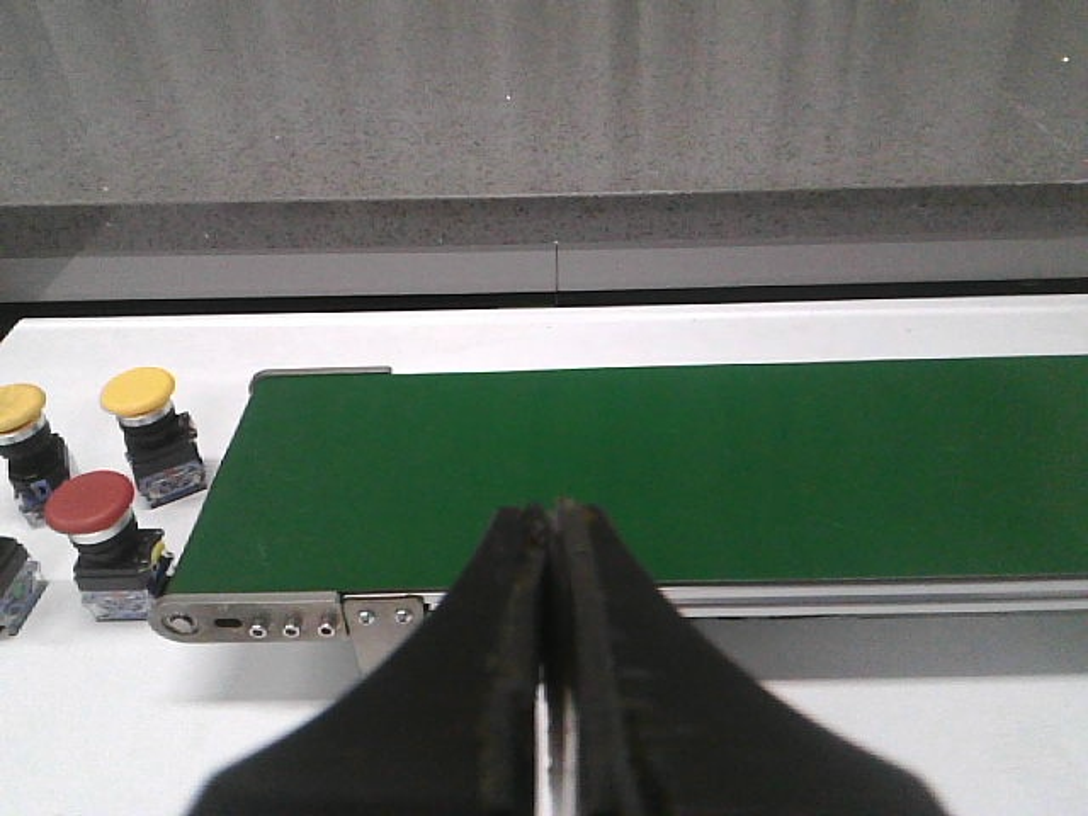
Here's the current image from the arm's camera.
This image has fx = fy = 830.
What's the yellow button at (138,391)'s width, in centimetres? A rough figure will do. Around 4 cm
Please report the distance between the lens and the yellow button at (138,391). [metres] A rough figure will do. Around 0.45 m
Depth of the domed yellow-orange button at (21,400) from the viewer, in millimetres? Around 448 mm
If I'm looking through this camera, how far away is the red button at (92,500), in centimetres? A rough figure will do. Around 39 cm
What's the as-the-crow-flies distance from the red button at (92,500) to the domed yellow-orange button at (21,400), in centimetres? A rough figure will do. Around 10 cm
